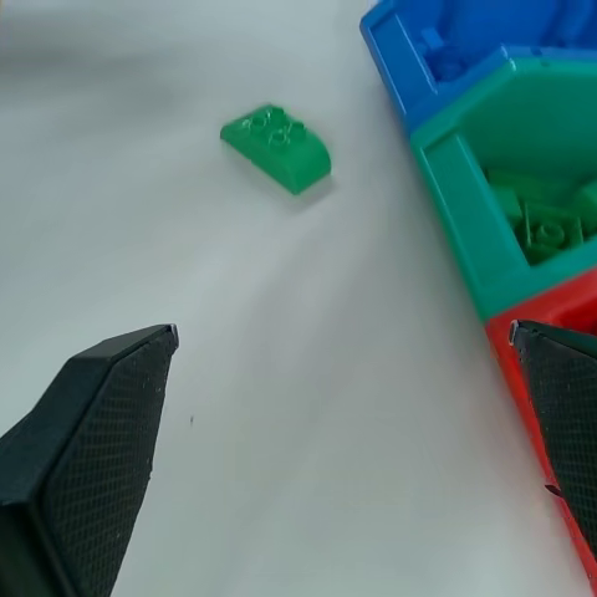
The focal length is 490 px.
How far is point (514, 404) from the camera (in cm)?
22.2
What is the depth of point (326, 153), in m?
0.282
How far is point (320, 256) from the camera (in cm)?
26.2
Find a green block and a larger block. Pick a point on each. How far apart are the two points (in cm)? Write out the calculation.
Green block: at (274, 139), depth ≈ 27.7 cm
Larger block: at (486, 129), depth ≈ 25.8 cm
Offset across the image ≈ 11.4 cm
Depth offset = 27.7 - 25.8 = 1.9 cm
Total distance = sqrt(offset across the image^2 + depth offset^2) = sqrt(11.4^2 + 1.9^2) = 11.6 cm
